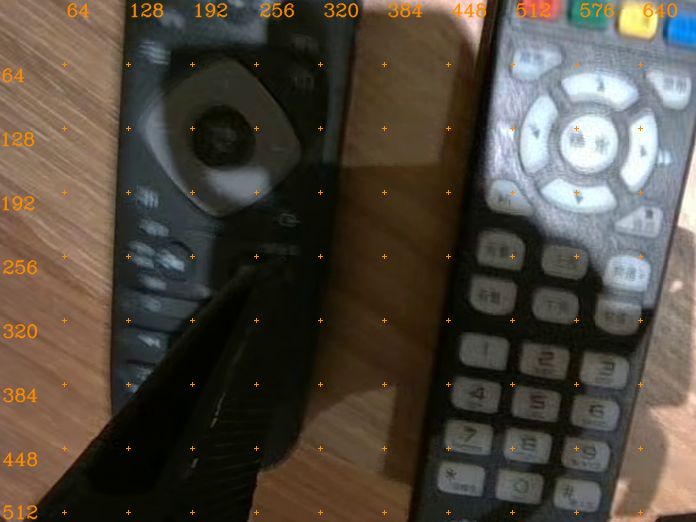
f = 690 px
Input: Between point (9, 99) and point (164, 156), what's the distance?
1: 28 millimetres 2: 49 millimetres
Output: 2
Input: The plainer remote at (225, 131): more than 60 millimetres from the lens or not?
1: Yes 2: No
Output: 1
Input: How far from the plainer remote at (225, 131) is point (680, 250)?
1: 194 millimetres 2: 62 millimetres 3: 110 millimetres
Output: 3
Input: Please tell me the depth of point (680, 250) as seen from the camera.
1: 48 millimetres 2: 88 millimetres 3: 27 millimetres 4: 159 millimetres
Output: 4
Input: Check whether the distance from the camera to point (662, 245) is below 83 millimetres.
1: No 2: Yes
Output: 1
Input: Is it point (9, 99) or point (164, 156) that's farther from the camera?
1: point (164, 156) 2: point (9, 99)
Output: 2
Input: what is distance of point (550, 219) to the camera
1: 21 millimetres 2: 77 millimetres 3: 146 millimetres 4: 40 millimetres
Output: 3
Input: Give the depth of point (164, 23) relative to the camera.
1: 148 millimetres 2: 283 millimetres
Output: 1
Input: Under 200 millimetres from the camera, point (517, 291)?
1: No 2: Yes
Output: 2
